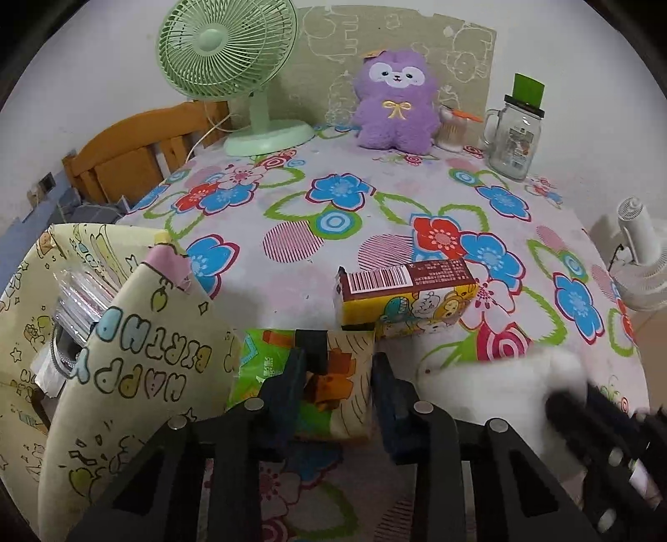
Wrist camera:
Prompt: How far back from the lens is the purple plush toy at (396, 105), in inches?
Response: Around 12.1 inches.

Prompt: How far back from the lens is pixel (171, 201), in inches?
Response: Around 11.2 inches.

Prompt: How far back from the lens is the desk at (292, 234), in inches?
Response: Around 8.8 inches.

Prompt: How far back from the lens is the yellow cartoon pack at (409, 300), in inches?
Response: Around 4.8 inches.

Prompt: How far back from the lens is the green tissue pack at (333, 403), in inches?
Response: Around 4.2 inches.

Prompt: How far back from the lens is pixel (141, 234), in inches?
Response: Around 3.1 inches.

